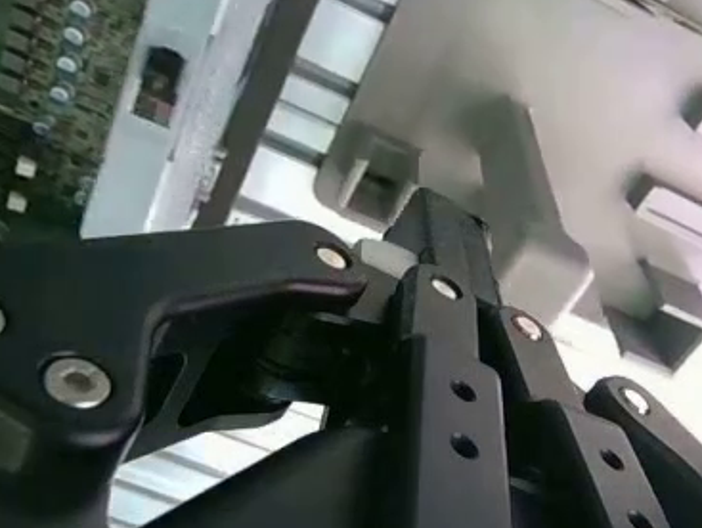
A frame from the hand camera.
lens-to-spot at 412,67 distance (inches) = 13.6
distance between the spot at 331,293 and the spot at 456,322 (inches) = 0.8
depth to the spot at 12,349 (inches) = 3.0
